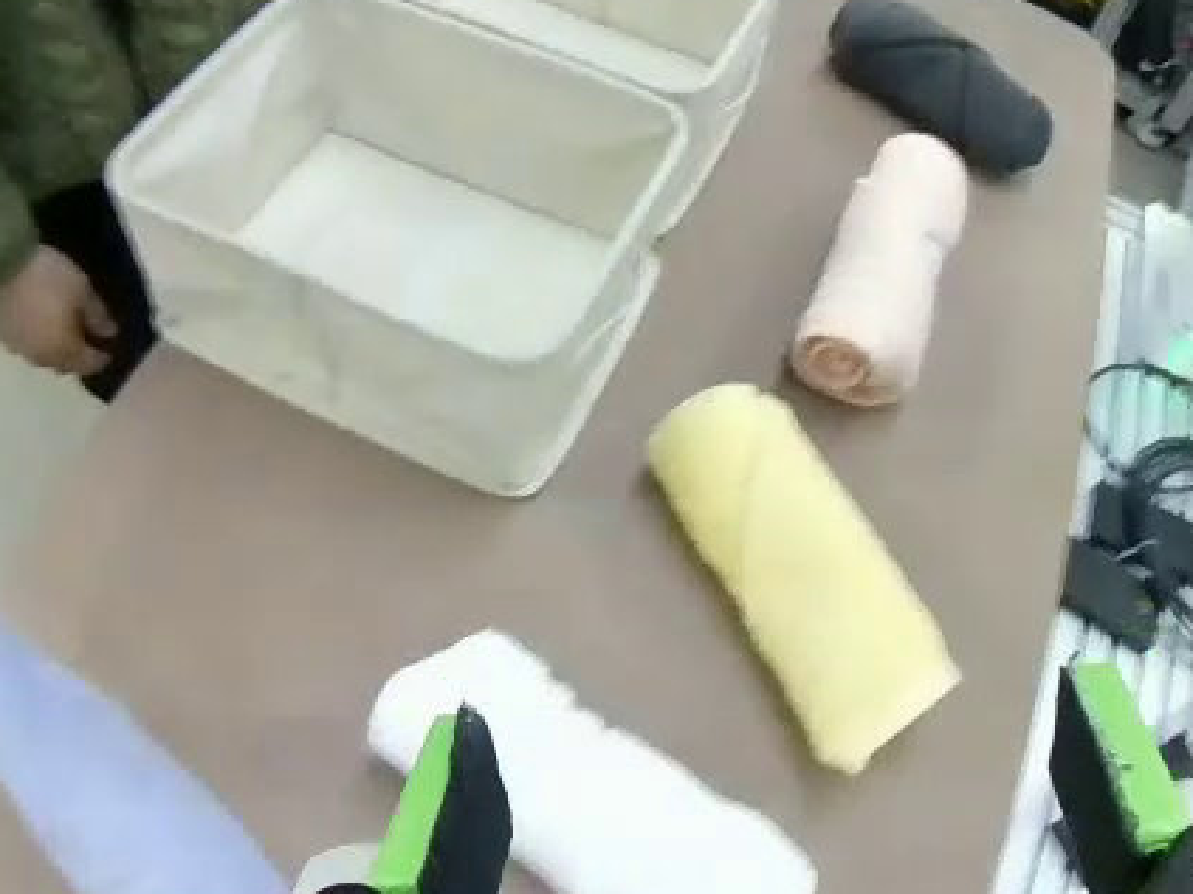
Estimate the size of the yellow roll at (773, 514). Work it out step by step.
Real size ≈ 21.3 cm
Opposite edges: (702, 392), (898, 728)
Size in the image = √((898 − 702)² + (728 − 392)²) = 389 px
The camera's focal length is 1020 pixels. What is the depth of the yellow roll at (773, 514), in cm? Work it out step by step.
Depth = focal length × real size / size in the image = 1020 × 21.3 / 389 = 55.9 cm
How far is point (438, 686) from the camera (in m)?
0.455
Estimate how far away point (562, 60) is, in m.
0.595
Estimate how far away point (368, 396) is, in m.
0.556
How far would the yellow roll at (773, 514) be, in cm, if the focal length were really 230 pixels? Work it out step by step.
Depth = focal length × real size / size in the image = 230 × 21.3 / 389 = 12.6 cm
